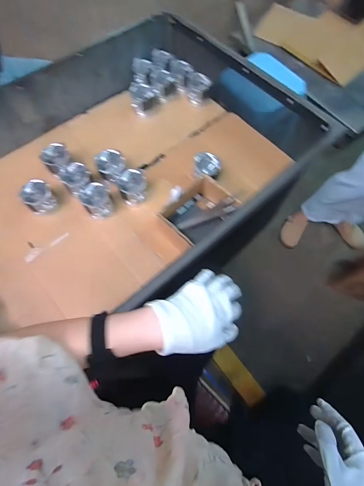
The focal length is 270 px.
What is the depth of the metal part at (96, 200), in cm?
79.7
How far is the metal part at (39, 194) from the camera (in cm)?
79.3
